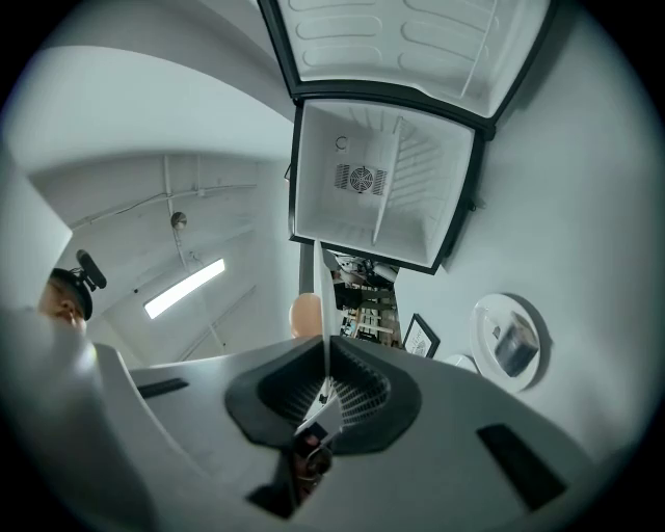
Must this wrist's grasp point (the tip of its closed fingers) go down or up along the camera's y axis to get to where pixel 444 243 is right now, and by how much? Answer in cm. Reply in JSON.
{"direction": "up", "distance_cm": 10.2}

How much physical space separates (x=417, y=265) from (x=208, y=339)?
3.660 meters

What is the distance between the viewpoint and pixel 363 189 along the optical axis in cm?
54.7

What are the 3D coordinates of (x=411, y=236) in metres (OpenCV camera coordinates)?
(0.307, -0.096, 0.549)

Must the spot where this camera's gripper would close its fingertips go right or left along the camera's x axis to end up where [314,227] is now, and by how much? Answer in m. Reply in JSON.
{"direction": "left", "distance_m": 0.049}

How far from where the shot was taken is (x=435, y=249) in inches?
15.28

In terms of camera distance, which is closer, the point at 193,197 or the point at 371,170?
the point at 371,170

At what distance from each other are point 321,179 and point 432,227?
415 millimetres

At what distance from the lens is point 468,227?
329 millimetres

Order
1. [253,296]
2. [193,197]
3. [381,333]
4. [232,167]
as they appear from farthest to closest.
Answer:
[253,296], [381,333], [232,167], [193,197]

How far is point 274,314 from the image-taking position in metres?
4.096

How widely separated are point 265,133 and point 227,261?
2582mm

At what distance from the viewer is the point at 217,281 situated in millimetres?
2600

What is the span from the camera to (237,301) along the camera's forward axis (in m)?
3.291

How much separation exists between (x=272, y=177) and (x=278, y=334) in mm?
4189

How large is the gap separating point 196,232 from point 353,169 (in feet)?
8.075

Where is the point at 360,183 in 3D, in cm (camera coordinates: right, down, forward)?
(10.8, -28.9, 53.7)

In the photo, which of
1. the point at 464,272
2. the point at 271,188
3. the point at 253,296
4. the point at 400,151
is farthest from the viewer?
the point at 253,296

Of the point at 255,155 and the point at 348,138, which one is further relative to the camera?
the point at 255,155

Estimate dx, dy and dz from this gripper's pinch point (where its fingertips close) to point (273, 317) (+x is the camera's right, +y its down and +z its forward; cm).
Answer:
(-160.2, 152.4, 405.8)

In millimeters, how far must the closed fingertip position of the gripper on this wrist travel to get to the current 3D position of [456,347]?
367

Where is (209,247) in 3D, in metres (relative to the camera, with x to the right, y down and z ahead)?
(-2.000, -0.231, 2.210)

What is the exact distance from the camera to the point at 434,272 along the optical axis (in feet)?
1.353

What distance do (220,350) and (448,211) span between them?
4253 millimetres

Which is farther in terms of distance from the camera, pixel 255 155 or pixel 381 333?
pixel 381 333

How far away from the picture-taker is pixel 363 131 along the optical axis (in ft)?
1.457

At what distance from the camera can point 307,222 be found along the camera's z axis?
515 millimetres
